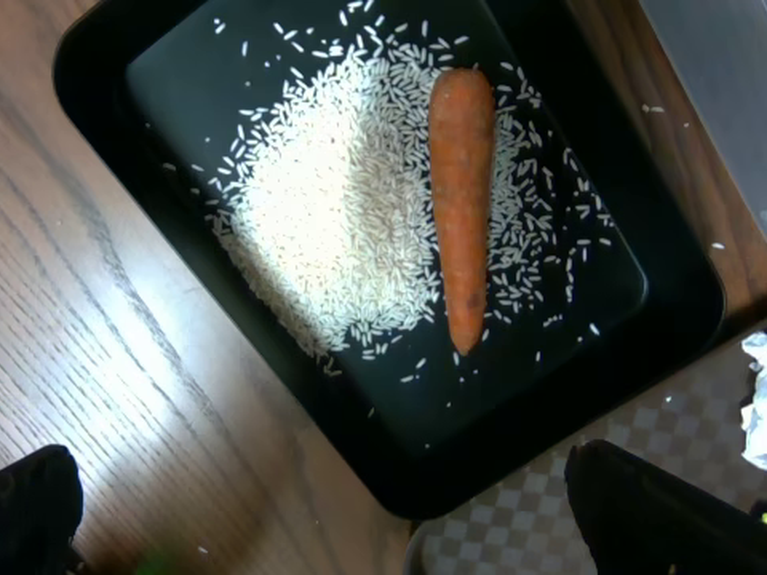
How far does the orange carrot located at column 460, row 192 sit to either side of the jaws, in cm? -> right: 6.2cm
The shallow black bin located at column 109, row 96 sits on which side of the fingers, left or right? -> left
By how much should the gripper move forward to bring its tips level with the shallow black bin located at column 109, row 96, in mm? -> 178mm
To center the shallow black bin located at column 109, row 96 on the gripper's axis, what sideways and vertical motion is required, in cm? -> left: 9.6cm, then up: 4.7cm
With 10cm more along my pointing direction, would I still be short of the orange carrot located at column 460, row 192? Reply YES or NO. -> YES
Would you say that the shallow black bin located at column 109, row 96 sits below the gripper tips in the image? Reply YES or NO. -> NO
